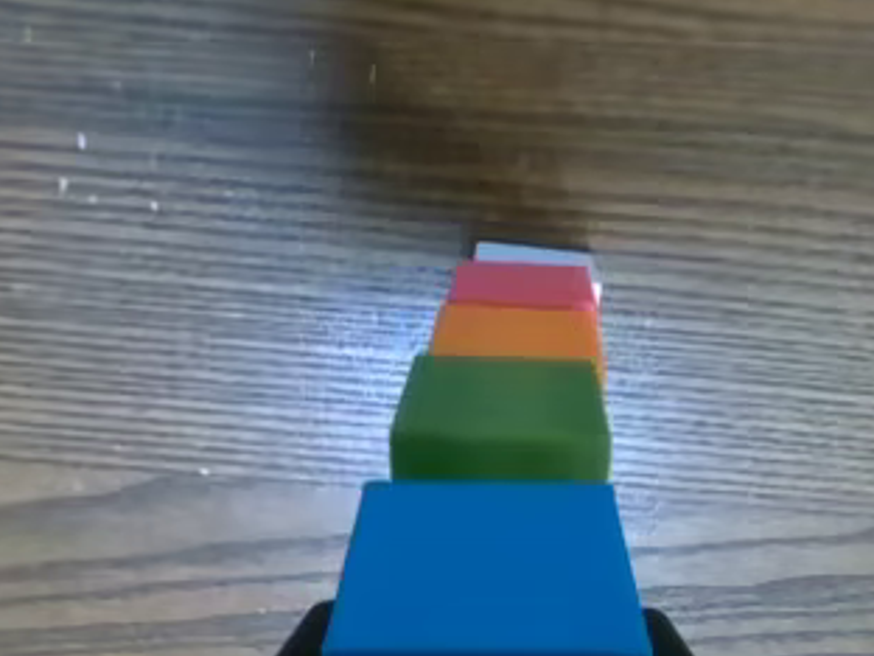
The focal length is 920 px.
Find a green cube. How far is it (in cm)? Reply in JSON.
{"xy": [500, 419], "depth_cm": 10.9}
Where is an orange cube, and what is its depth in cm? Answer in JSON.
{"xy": [525, 335], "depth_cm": 13.3}
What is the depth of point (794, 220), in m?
0.200
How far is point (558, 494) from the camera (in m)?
0.096
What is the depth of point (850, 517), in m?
0.223
